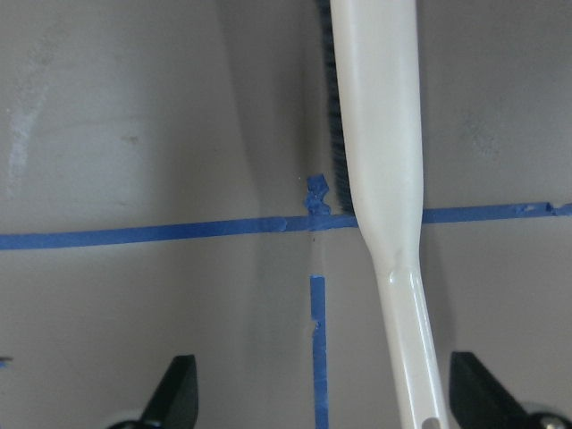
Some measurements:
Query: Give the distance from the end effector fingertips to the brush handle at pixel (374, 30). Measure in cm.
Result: 15.0 centimeters
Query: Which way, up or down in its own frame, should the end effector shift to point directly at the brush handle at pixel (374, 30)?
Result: up
